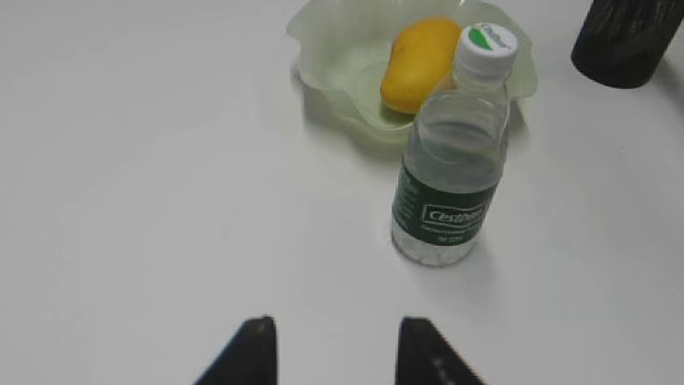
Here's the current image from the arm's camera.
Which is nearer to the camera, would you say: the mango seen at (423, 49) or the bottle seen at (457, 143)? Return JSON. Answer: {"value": "bottle"}
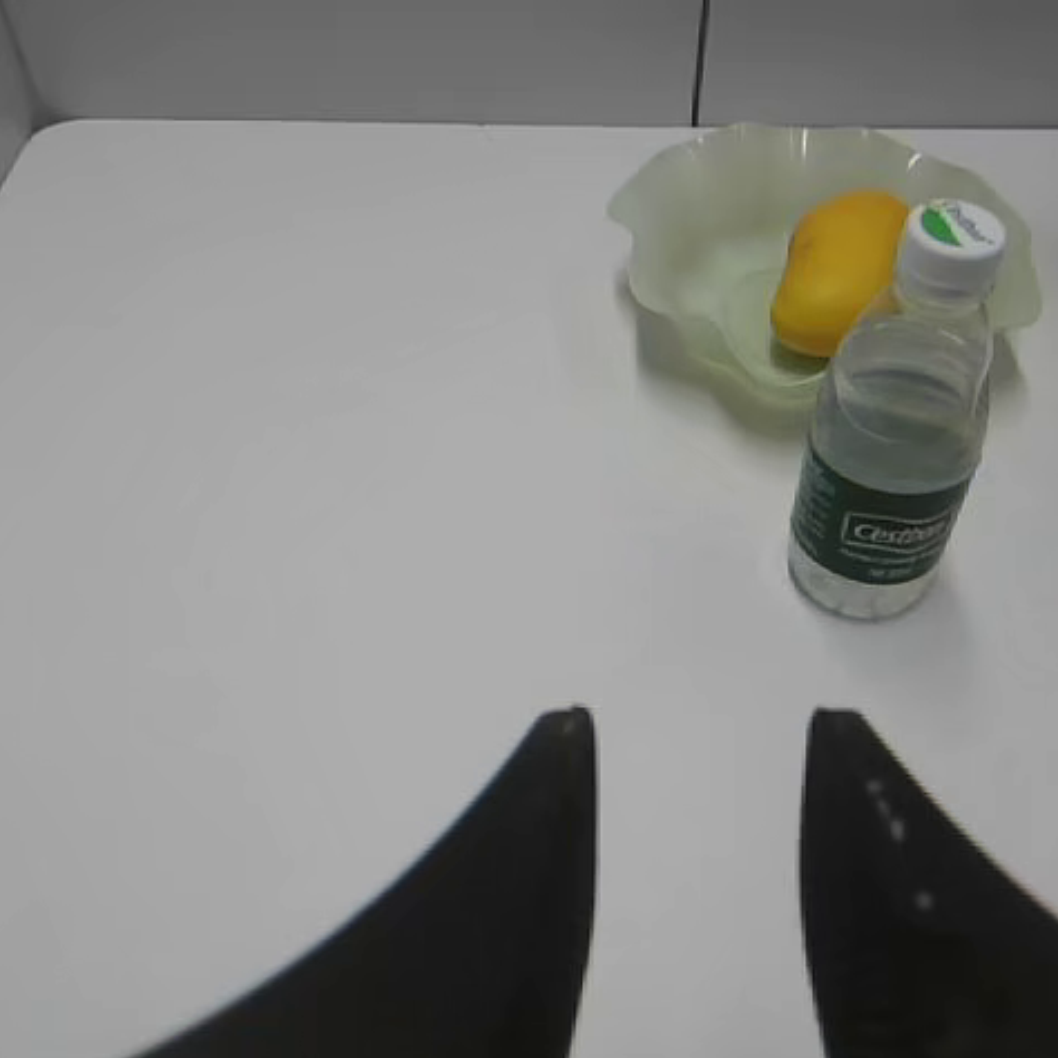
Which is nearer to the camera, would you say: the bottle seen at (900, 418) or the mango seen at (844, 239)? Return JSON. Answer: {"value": "bottle"}
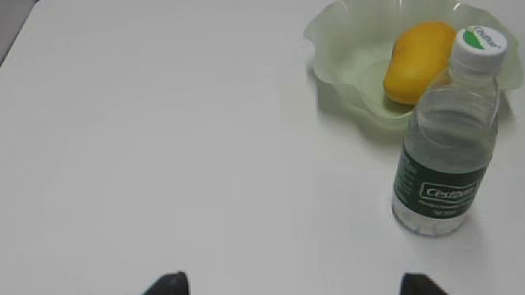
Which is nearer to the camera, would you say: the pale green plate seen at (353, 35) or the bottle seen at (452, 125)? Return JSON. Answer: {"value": "bottle"}
